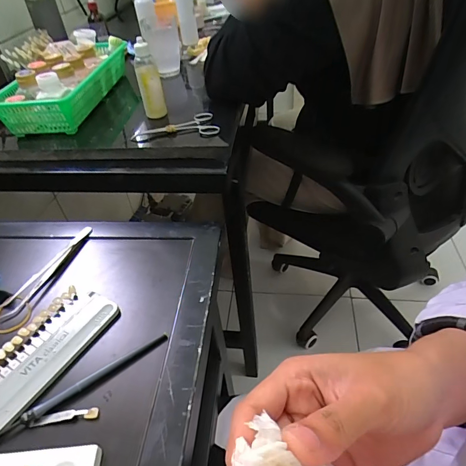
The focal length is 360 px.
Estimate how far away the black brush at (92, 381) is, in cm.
31.2
